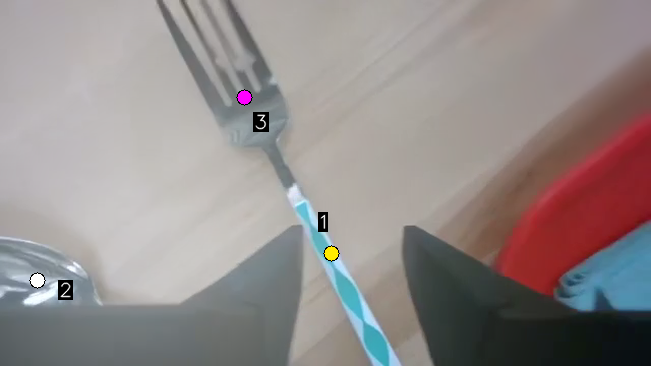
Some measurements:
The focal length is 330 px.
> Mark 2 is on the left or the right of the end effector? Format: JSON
{"value": "left"}
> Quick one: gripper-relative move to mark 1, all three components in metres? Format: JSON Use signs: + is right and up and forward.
{"right_m": -0.009, "up_m": -0.042, "forward_m": 0.062}
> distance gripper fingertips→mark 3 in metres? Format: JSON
{"value_m": 0.088}
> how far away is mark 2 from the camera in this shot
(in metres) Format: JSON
{"value_m": 0.156}
